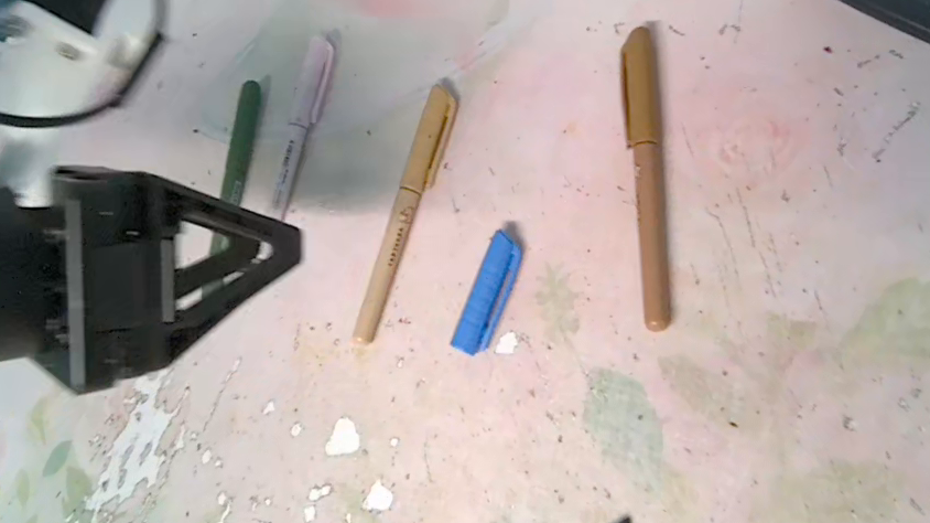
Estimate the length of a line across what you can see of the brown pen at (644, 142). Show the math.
Physical size ≈ 13.7 cm
Opposite edges: (635, 30), (660, 329)
Apparent size = √((660 - 635)² + (329 - 30)²) = 300 px
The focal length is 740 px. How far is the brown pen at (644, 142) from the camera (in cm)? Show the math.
Distance = focal length × physical size / apparent size = 740 × 13.7 / 300 = 33.8 cm
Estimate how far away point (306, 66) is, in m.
0.476
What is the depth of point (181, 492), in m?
0.424
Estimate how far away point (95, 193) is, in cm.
24.1
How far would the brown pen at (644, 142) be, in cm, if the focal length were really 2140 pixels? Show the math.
Distance = focal length × physical size / apparent size = 2140 × 13.7 / 300 = 97.7 cm
